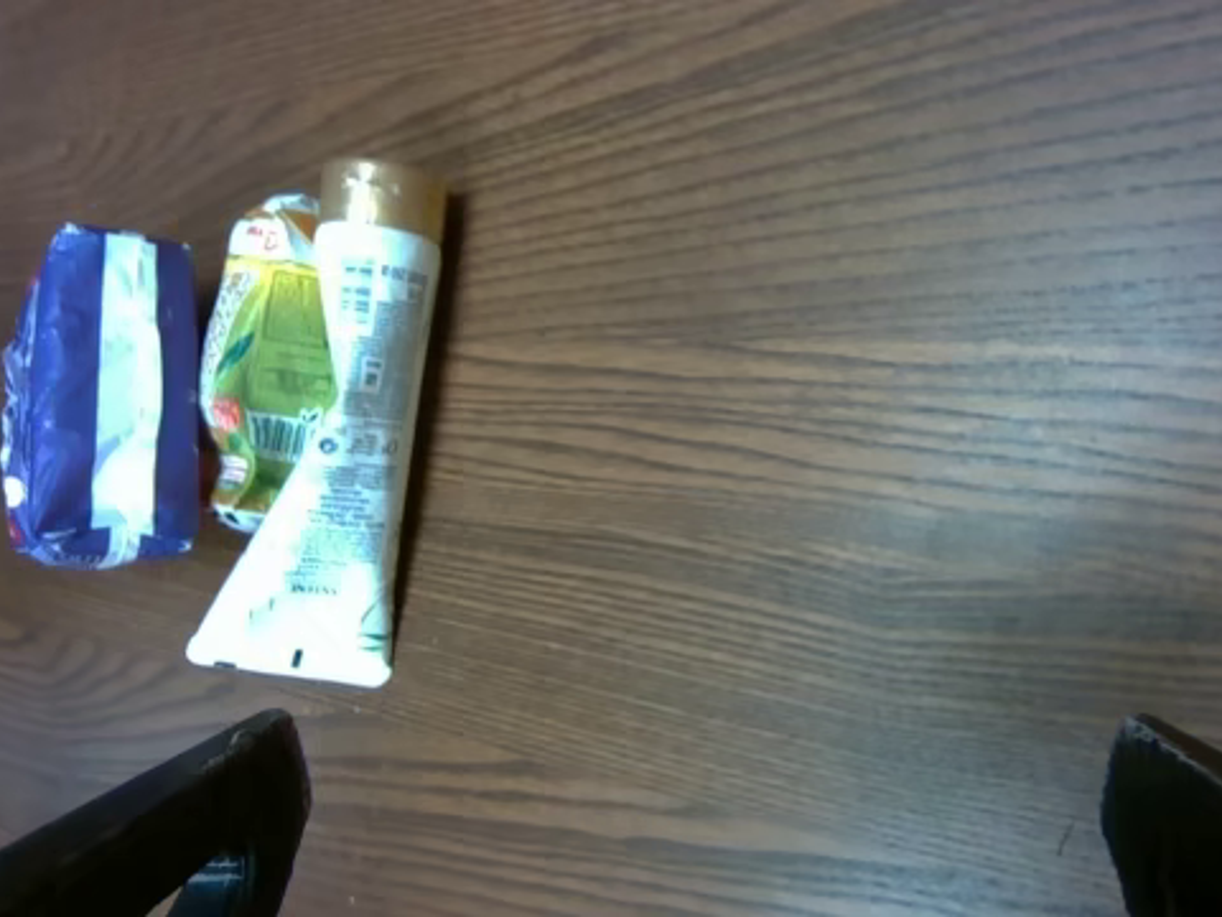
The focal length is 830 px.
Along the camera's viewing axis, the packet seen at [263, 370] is 0.34 m out.
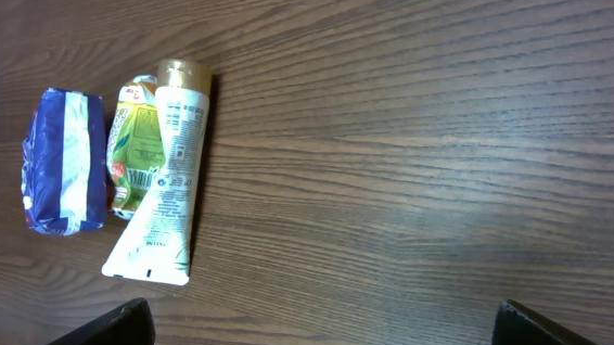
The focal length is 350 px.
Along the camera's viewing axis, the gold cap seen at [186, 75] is 0.31 m out.
